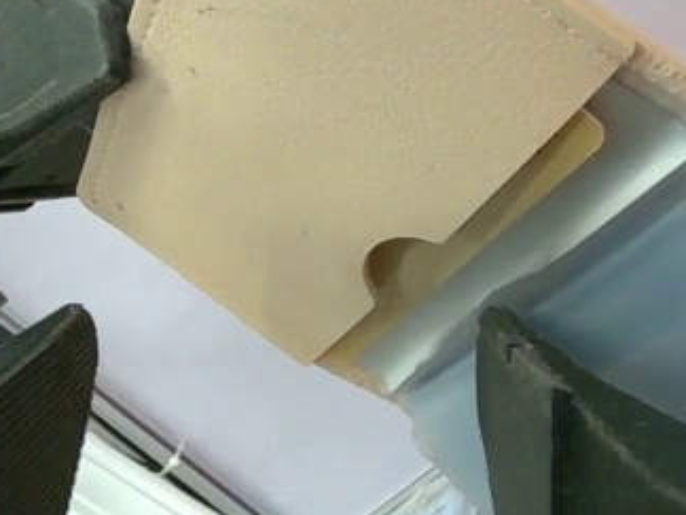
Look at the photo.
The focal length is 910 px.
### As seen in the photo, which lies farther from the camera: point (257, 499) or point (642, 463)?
Point (257, 499).

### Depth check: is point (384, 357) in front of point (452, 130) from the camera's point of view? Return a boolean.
False

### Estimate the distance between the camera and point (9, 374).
10.8 cm.

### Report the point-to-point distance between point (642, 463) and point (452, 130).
5.1 cm.

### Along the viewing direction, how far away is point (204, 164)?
14.6 cm.

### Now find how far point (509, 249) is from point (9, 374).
6.8 cm.

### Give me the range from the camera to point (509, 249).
12.9 cm.

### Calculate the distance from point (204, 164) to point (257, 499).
76.1 cm.

